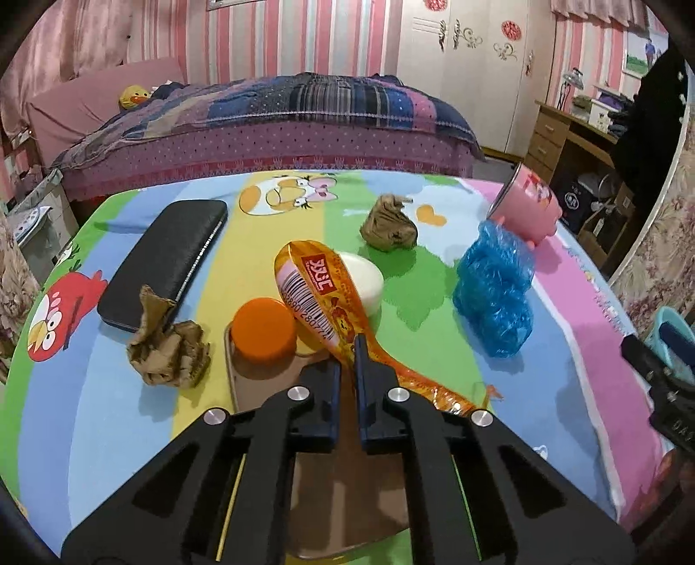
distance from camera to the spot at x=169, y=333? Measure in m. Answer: approximately 0.137 m
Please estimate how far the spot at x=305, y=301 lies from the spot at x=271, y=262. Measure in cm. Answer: approximately 10.3 cm
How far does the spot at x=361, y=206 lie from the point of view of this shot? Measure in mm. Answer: approximately 270 mm
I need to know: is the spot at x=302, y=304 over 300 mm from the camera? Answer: no
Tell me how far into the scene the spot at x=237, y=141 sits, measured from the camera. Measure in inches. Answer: approximately 33.0 in
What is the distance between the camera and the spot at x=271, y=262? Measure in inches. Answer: approximately 8.3 in
